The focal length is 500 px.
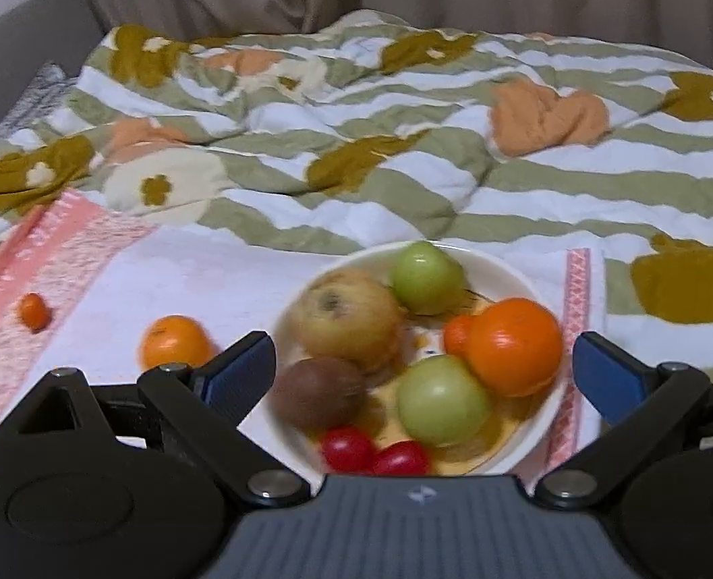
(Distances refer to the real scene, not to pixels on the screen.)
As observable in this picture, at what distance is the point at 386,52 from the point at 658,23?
2.519 feet

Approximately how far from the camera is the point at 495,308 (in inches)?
11.20

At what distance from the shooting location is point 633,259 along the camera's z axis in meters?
0.51

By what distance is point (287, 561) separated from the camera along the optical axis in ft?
0.16

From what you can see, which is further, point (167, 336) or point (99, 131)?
point (99, 131)

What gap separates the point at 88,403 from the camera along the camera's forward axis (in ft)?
0.26

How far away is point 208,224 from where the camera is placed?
823mm

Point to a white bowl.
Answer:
(523, 288)

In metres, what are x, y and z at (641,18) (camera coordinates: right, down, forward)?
(0.756, -0.714, 1.048)

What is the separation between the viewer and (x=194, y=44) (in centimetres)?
135.4

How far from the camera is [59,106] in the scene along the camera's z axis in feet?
3.74

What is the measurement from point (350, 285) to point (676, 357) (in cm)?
32.6

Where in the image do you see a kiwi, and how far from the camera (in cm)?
(316,391), 28.8 cm

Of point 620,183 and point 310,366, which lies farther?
point 620,183

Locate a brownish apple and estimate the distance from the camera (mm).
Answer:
[347, 320], 309 mm

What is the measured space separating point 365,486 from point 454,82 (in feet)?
3.39

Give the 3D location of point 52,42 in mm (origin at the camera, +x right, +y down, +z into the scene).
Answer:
(-1090, -788, 1354)

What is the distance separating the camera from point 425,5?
126.8 centimetres

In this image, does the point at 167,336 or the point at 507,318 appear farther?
the point at 167,336

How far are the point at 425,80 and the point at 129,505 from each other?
107.3 cm
